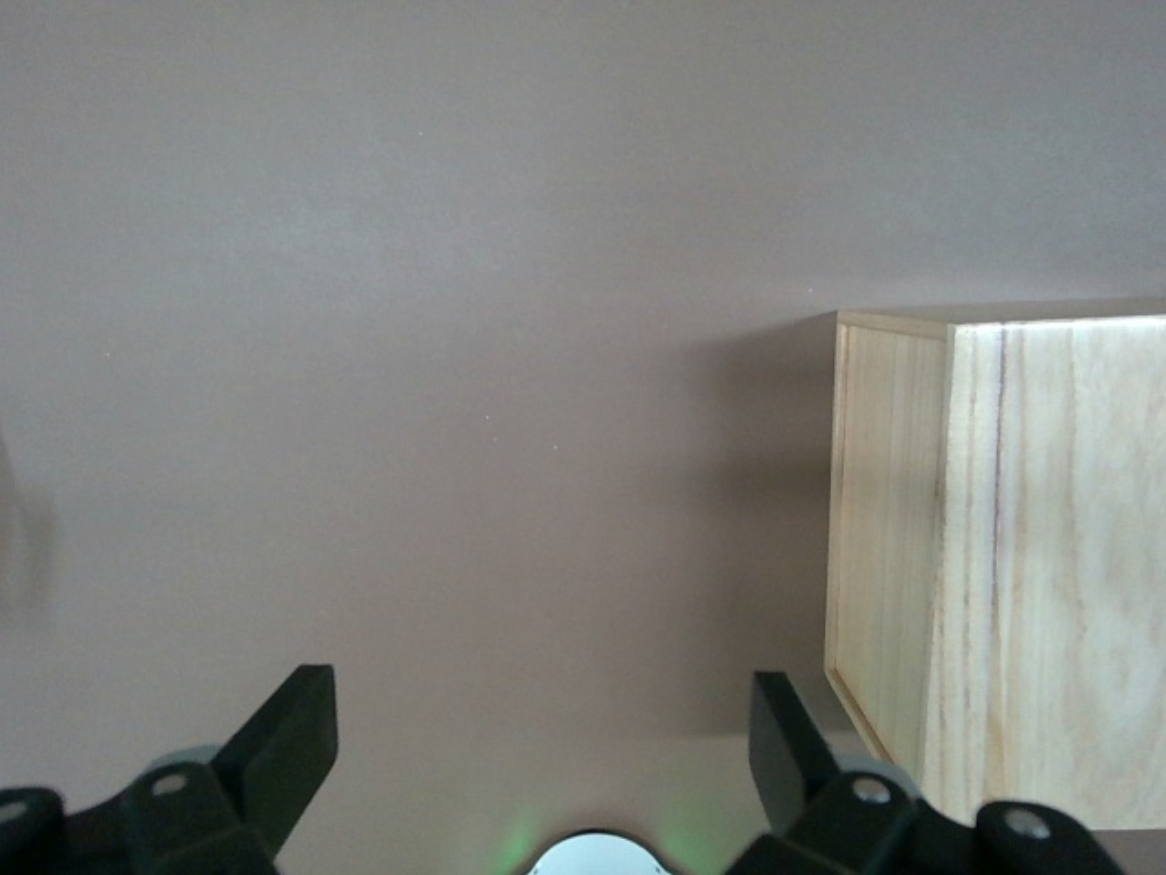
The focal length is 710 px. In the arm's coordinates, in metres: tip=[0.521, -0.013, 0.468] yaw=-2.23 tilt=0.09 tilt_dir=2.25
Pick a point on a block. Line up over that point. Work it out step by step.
Block: at (997, 597)
Spot straight below the gripper: (588, 420)
Offset right in the picture ≈ 0.259 m
Offset up in the picture ≈ -0.086 m
Picture right, in the arm's axes = (cos(yaw), sin(yaw)) = (cos(-2.23), sin(-2.23)) = (-0.612, -0.790)
Picture up, in the arm's axes = (-sin(yaw), cos(yaw)) = (0.790, -0.612)
Move = offset right · picture right + offset up · picture up = 0.259 · (-0.612, -0.790) + (-0.086) · (0.790, -0.612) = (-0.226, -0.152) m
New position = tip + move = (0.521, -0.013) + (-0.226, -0.152) = (0.295, -0.165) m
Length of the move = √((-0.226)² + (-0.152)²) = 0.272 m
Lined up before moving (within 0.02 m)? 0.272 ≥ 0.02, so no
